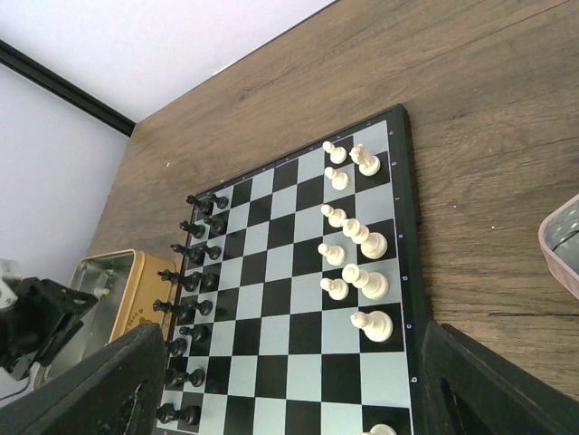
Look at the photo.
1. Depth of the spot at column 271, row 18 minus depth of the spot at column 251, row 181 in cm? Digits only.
14.1
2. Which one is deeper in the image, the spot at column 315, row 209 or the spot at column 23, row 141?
spot at column 23, row 141
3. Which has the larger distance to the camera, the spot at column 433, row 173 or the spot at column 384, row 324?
spot at column 433, row 173
